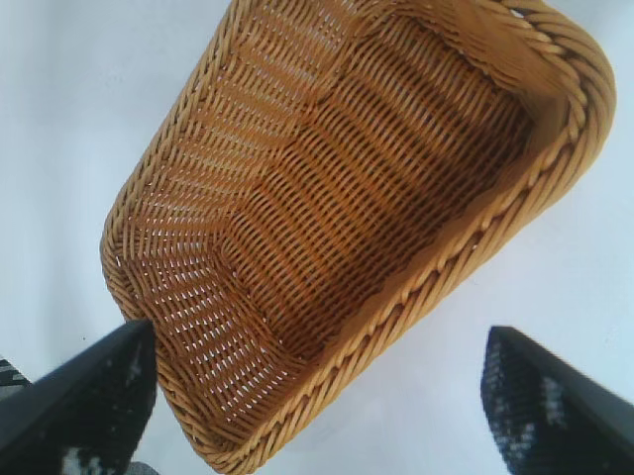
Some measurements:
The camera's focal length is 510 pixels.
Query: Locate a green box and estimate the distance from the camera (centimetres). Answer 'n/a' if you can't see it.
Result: n/a
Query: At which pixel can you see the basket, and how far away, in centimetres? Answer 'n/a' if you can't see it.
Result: (347, 198), 32.2 cm
